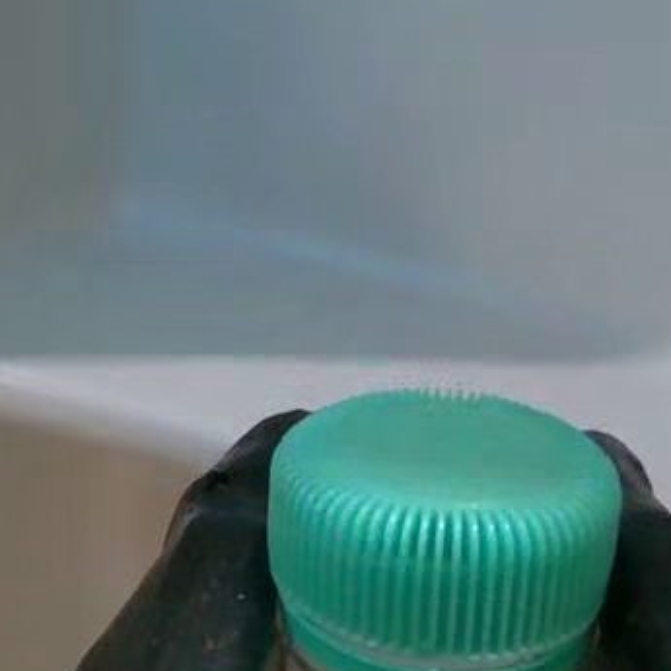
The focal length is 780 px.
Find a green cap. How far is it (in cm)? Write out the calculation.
Position in the image: (442, 524)
Edges: (269, 542), (611, 559)
Span in pixels = √((611 − 269)² + (559 − 542)²) = 342 px
Actual span ≈ 2.8 cm
Distance from the camera = focal length × actual span ÷ span in pixels = 780 × 2.8 ÷ 342 = 6.4 cm
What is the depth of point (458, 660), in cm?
6.3
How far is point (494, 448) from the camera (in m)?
0.070
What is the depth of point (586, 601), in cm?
6.5
